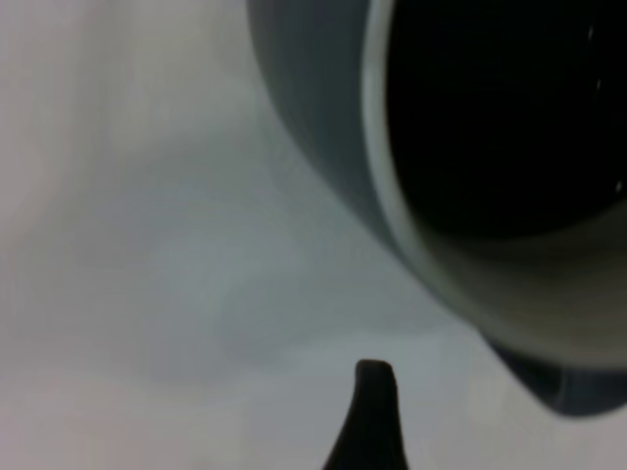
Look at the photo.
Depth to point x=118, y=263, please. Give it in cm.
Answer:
17.8 cm
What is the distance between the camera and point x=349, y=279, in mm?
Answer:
197 mm
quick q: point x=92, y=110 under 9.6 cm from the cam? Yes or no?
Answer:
No
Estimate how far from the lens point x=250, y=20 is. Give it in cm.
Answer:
15.4 cm
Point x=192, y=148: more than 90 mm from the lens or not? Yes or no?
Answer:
Yes
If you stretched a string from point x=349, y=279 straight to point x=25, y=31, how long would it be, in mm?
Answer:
116 mm
